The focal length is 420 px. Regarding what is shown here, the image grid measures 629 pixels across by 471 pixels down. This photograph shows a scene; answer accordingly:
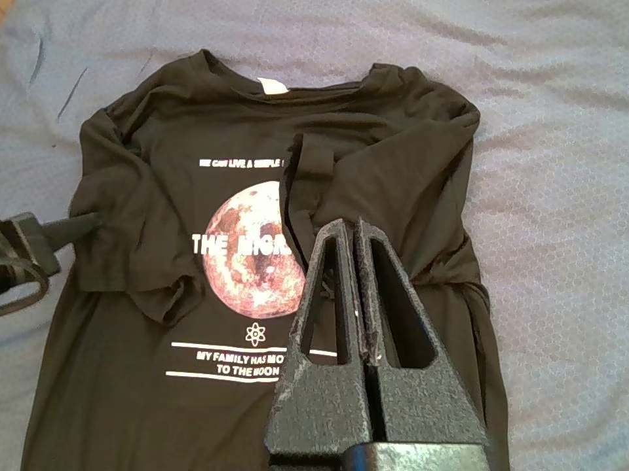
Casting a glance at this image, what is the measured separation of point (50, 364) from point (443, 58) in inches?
20.05

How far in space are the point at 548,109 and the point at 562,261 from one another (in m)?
0.16

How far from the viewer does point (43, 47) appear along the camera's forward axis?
20.77 inches

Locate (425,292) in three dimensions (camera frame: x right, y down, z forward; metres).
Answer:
(0.101, 0.052, 0.384)

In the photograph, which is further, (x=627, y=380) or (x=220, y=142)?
(x=220, y=142)

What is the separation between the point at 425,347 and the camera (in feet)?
0.29

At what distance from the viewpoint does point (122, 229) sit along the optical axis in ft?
1.42

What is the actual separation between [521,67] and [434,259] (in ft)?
0.78

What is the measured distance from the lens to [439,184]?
0.40 m

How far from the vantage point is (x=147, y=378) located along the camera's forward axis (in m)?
0.39

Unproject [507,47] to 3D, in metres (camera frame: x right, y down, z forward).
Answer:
(0.208, -0.203, 0.451)

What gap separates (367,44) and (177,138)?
0.774 ft

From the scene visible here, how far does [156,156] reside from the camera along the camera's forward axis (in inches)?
17.86

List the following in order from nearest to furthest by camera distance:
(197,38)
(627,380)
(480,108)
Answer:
1. (627,380)
2. (480,108)
3. (197,38)

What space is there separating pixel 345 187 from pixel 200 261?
6.40 inches

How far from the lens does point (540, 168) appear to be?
41.3 centimetres

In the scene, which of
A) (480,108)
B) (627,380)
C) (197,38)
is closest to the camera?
(627,380)

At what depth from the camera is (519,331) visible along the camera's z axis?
37.4 centimetres

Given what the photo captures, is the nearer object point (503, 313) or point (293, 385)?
point (293, 385)

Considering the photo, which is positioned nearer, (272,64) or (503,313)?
(503,313)

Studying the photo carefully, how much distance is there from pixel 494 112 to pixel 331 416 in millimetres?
436

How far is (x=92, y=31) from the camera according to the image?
1.736 ft

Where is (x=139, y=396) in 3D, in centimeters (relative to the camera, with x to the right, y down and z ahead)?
(-16.2, 15.0, 38.9)
